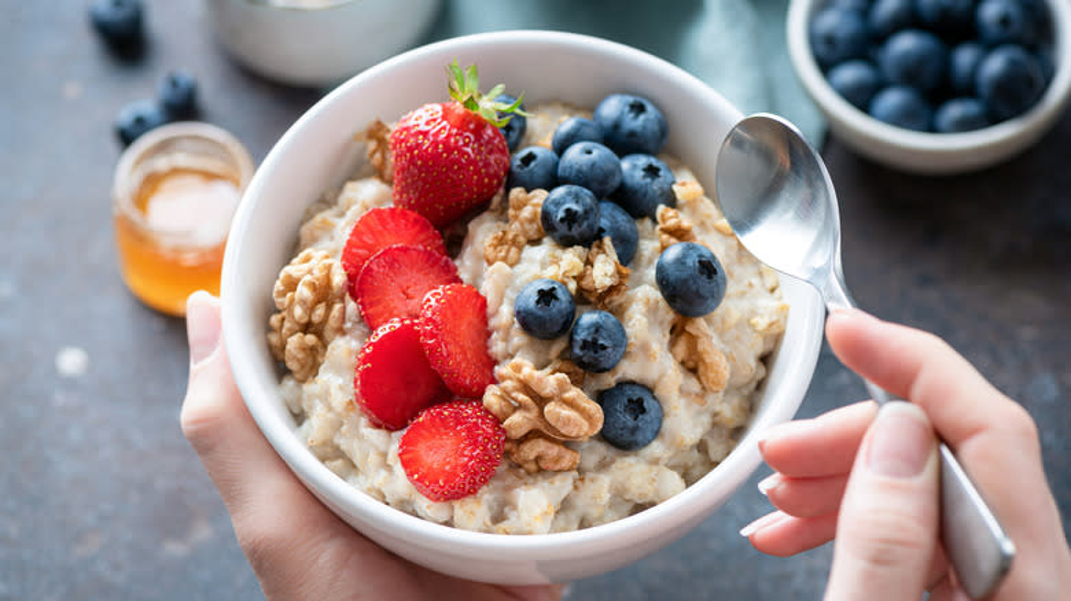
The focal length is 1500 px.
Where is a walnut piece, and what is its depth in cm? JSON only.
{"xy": [306, 312], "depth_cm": 36.6}
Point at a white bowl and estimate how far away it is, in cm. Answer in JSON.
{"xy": [338, 155], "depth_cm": 40.0}
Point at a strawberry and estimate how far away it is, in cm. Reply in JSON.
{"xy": [452, 150], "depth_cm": 36.6}
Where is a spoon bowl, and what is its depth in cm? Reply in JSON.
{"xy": [779, 198], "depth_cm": 37.1}
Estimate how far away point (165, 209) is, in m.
0.54
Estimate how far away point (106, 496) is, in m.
0.52
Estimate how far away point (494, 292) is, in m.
0.36
